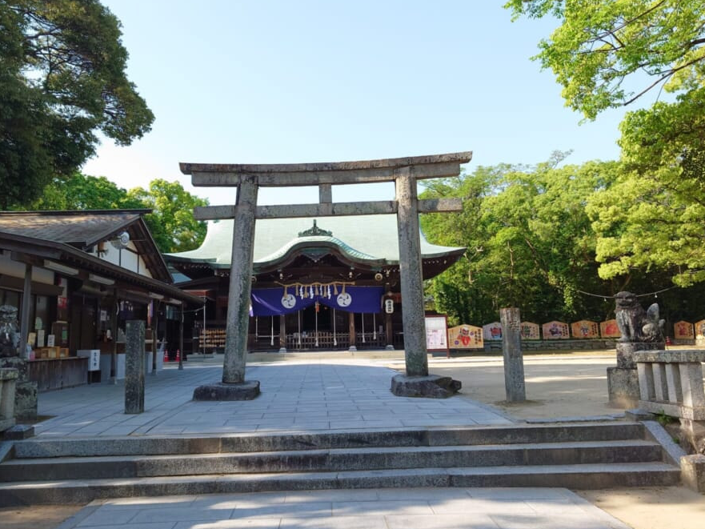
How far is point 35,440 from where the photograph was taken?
15.9ft

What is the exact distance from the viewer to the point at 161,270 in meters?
16.3

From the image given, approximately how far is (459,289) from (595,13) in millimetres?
20567

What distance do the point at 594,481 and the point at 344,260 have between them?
1612 cm

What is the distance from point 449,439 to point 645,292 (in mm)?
27698

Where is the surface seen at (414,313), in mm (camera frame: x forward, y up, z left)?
(7985, -821, -1037)

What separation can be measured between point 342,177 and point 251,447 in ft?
16.9

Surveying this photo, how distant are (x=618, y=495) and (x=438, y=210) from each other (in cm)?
528

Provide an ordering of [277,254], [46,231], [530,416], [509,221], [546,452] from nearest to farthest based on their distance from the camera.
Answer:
[546,452], [530,416], [46,231], [277,254], [509,221]

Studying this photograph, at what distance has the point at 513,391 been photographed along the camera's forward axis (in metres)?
7.07

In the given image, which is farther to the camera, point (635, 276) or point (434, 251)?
point (635, 276)

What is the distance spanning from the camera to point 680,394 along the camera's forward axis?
5049 millimetres

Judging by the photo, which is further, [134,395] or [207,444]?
[134,395]

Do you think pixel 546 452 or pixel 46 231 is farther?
pixel 46 231

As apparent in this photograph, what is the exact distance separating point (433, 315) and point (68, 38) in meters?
15.0

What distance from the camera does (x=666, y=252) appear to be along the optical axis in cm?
1874

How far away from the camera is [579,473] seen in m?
4.52

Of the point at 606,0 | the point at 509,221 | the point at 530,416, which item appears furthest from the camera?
the point at 509,221

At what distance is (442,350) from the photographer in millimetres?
19163

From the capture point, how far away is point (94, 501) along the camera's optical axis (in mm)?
4239

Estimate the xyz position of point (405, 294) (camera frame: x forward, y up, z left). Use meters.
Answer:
(8.15, -0.51, -0.89)

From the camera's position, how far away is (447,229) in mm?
28608

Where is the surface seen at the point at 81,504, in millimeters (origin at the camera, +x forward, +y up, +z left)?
(4240, -2223, 2514)
